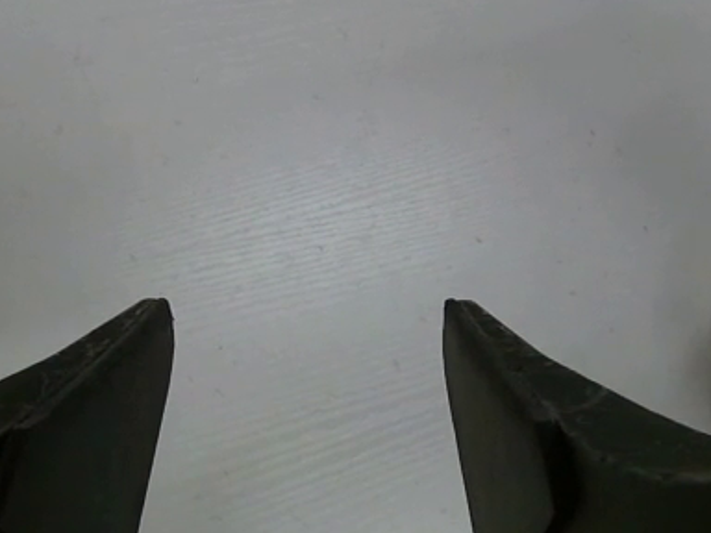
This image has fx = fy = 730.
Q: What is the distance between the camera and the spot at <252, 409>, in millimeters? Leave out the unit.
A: 314
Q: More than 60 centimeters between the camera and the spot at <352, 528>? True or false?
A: False
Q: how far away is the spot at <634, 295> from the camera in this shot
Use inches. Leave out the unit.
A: 15.1
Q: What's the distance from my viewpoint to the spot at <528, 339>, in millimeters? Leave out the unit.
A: 361
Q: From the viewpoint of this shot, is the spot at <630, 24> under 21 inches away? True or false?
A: True
